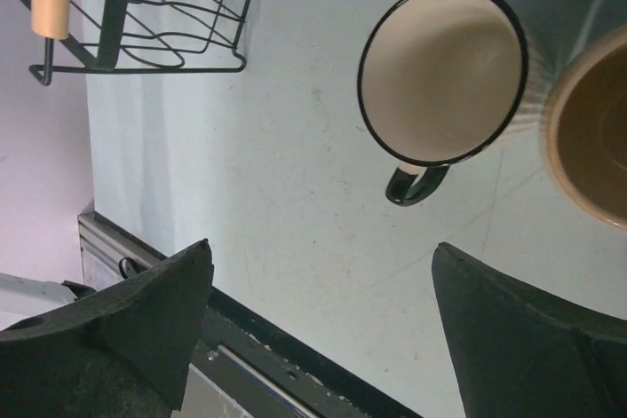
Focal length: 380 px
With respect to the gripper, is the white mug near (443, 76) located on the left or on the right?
right
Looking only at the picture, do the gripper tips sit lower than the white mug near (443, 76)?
yes
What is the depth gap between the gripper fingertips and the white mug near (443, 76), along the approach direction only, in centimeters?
16.3
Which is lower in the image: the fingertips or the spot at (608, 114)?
the fingertips
